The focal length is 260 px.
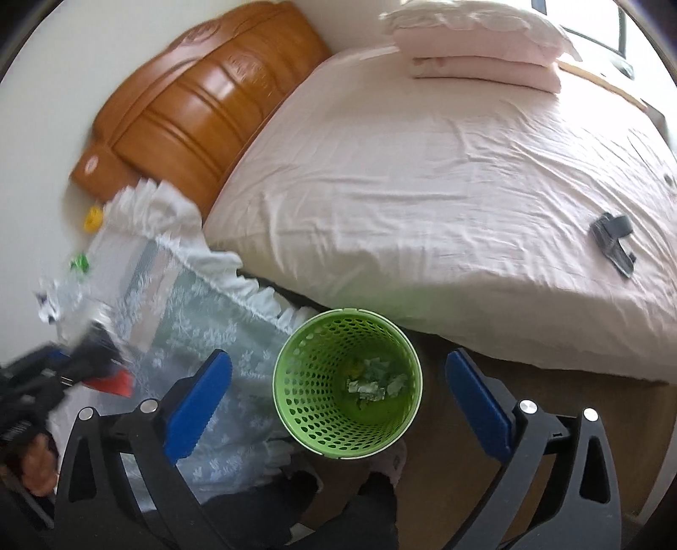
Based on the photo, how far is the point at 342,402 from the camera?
630mm

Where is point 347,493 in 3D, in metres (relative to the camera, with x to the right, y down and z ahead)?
(0.036, 0.812, 0.737)

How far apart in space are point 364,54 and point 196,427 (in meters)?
1.603

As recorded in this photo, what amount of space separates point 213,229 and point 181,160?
269mm

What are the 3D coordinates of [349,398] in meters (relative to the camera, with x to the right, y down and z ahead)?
(0.031, 0.314, 0.633)

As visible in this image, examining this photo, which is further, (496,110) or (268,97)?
(268,97)

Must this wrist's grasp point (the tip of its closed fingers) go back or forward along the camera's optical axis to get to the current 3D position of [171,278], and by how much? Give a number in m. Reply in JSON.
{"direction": "forward", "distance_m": 0.214}

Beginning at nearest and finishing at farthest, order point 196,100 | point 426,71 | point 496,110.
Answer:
point 496,110 → point 196,100 → point 426,71

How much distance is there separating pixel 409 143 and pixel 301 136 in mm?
390

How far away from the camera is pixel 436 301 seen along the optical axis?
469 mm

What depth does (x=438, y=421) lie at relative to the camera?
0.759 m

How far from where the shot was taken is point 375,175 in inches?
24.22

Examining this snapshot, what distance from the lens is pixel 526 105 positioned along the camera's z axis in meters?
0.553

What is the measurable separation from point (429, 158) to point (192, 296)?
61.3 centimetres

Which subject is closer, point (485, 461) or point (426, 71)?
point (485, 461)

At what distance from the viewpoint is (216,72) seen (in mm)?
689

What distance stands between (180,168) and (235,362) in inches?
25.65

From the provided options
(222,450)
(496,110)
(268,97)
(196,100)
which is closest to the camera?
(222,450)

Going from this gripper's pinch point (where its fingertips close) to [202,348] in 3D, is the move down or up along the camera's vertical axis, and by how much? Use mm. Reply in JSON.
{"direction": "down", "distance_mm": 84}

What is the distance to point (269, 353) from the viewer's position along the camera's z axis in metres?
0.533

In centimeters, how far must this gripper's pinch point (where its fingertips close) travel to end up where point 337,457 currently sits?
34.6

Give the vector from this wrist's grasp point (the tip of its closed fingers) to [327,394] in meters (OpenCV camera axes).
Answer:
(-0.027, 0.253, 0.482)

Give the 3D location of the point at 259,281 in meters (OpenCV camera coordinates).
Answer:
(-0.207, 0.008, 0.671)

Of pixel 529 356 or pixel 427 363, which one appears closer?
pixel 529 356

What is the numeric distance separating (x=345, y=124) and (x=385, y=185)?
348 mm

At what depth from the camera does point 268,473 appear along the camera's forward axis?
0.582 metres

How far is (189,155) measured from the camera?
703 millimetres
